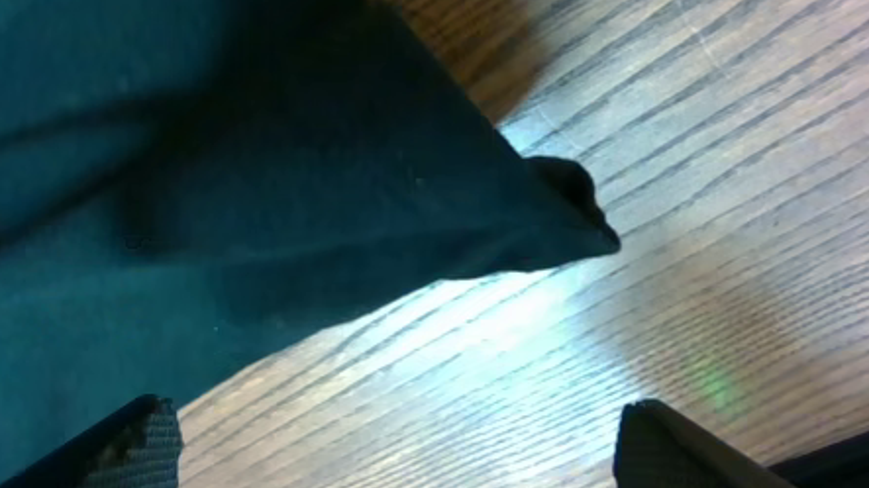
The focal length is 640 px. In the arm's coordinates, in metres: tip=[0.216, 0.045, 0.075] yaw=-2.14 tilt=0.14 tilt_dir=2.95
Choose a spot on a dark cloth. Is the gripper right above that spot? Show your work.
Dark cloth: pixel (138, 155)
Going straight down, the gripper lands at: (382, 180)
Error right in the image ~ -0.063 m
Error up in the image ~ 0.001 m
Image right, in the arm's axes = (cos(yaw), sin(yaw)) = (cos(-2.14), sin(-2.14)) = (-0.539, -0.842)
Image up, in the arm's axes = (-sin(yaw), cos(yaw)) = (0.842, -0.539)
Move = error right * image right + error up * image up = -0.063 * (-0.539, -0.842) + 0.001 * (0.842, -0.539) = (0.035, 0.053) m
New position = tip + move = (0.216, 0.045) + (0.035, 0.053) = (0.251, 0.098) m
Length of the move = sqrt(0.035**2 + 0.053**2) = 0.064 m
Lined up (within 0.02 m)? 0.064 >= 0.02, so no
